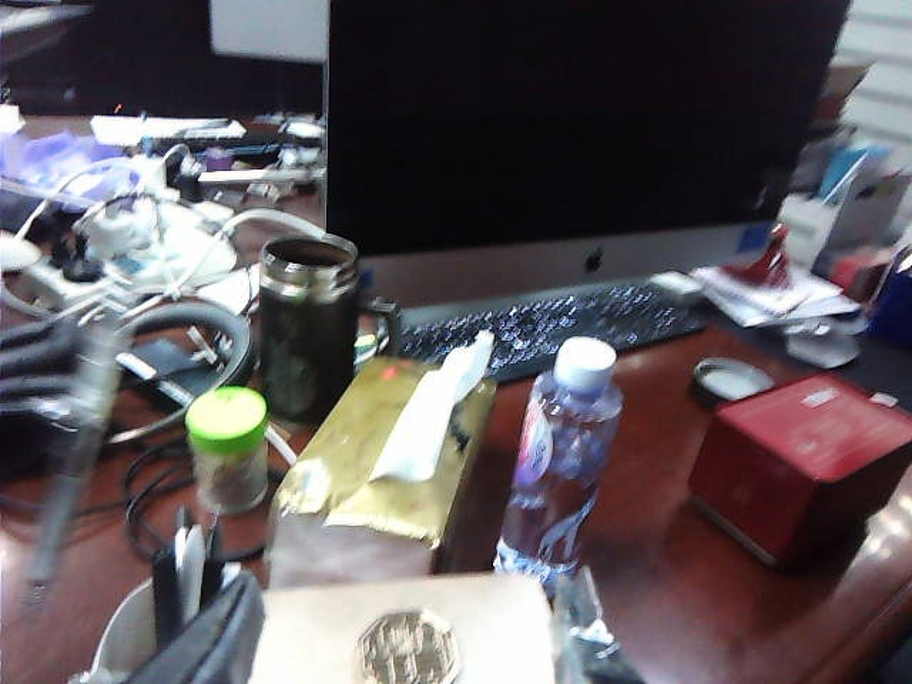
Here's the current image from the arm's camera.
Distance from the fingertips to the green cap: 380 millimetres.
